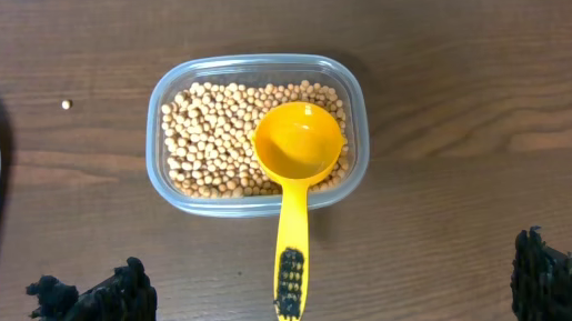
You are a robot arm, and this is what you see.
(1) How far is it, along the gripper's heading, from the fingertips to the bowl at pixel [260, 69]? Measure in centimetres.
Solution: 21.3 centimetres
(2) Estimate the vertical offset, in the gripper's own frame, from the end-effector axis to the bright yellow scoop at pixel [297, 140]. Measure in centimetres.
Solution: down: 3.4 centimetres
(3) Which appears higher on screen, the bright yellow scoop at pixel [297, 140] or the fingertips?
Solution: the bright yellow scoop at pixel [297, 140]
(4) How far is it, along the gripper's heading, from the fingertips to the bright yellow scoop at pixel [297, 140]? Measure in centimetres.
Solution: 18.4 centimetres
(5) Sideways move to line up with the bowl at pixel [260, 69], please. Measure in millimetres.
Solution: left: 48 millimetres
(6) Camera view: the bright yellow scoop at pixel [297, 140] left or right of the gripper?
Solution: left
